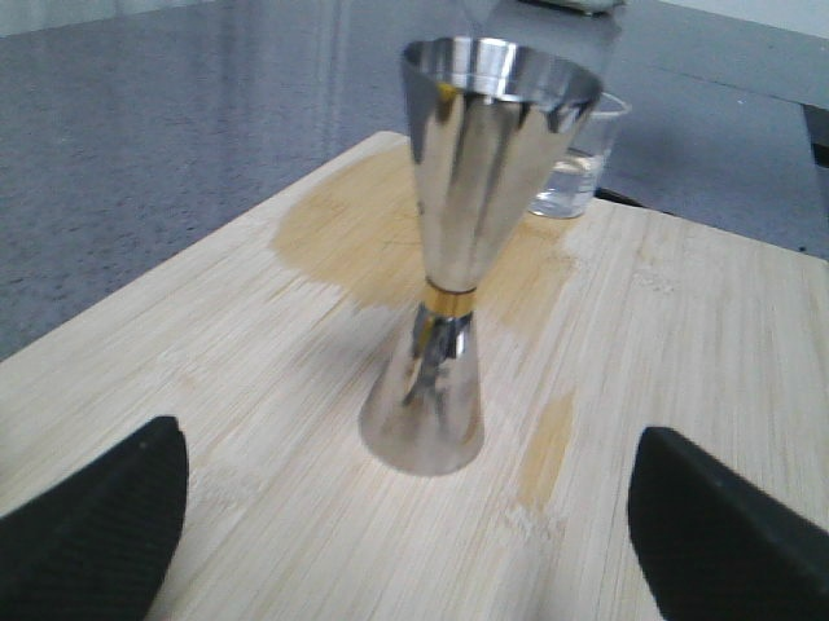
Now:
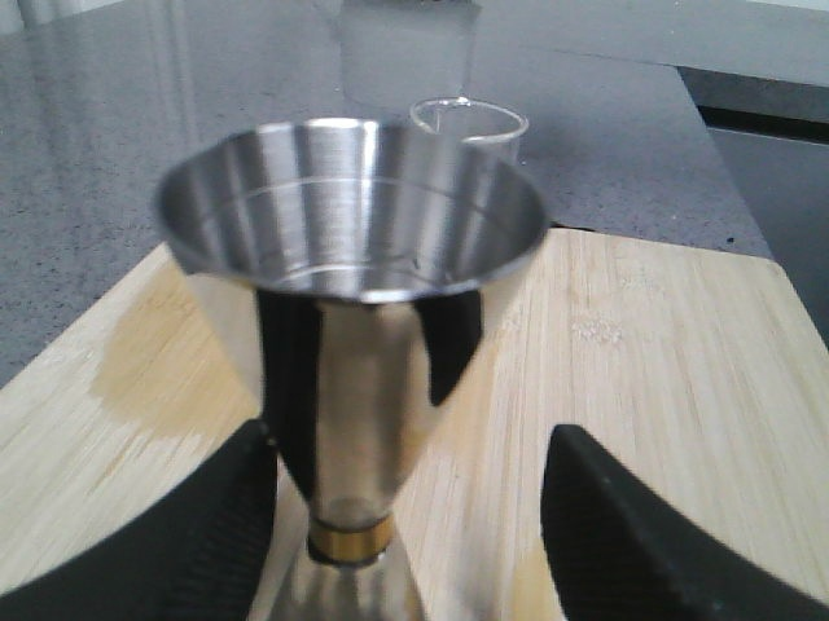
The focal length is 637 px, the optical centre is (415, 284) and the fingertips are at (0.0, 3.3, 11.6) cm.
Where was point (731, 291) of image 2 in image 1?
[782, 277]
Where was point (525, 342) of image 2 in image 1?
[591, 278]
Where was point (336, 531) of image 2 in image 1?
[438, 289]
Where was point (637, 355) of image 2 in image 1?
[683, 303]
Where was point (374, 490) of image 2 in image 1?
[469, 253]
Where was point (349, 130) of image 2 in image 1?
[500, 47]
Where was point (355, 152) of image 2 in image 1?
[500, 61]
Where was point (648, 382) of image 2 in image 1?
[686, 321]
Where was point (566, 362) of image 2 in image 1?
[621, 297]
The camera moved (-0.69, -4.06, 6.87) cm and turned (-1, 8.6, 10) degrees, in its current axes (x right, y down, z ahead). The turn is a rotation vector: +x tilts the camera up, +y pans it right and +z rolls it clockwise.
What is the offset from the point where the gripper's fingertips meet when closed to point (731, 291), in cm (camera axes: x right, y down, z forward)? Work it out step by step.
Match in image 1: (782, 277)
Lens distortion: small
Corrected for the turn = (782, 277) rotated by (1, -8.6, -10) degrees = (658, 215)
Parallax in y = 215 - 291 = -76 px
Pixels from centre = 215 - 284 = -69 px
Depth = (focal length * move down - pixels from centre * move ahead) / parallax = (637 * (-4.06) - (-69) * 6.87) / (-76) = (-2586.22 - (-474.03)) / (-76) = -2112.19 / (-76) = 27.8 cm
Right of the camera = (x - centre x) * depth / focal length = (731 - 415) * 27.8 / 637 = 13.8 cm
Down from the camera = (y - centre y) * depth / focal length = (291 - 284) * 27.8 / 637 = 0.3 cm
From the fingertips = (right, down, depth) - fingertips = (13.8, 0.3, 27.8) - (0.0, 3.3, 11.6) = (13.8, -3.0, 16.2) cm
Between the fingers? no
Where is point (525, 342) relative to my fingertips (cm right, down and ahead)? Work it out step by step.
Match in image 1: (591, 278)
Lens distortion: small
Corrected for the turn = (591, 278) rotated by (1, -8.6, -10) degrees = (487, 246)
Parallax in y = 246 - 342 = -96 px
Pixels from centre = 246 - 284 = -38 px
Depth = (focal length * move down - pixels from centre * move ahead) / parallax = (637 * (-4.06) - (-38) * 6.87) / (-96) = (-2586.22 - (-261.06)) / (-96) = -2325.16 / (-96) = 24.2 cm
Right of the camera = (x - centre x) * depth / focal length = (525 - 415) * 24.2 / 637 = 4.2 cm
Down from the camera = (y - centre y) * depth / focal length = (342 - 284) * 24.2 / 637 = 2.2 cm
From the fingertips = (right, down, depth) - fingertips = (4.2, 2.2, 24.2) - (0.0, 3.3, 11.6) = (4.2, -1.1, 12.6) cm
Between the fingers? no
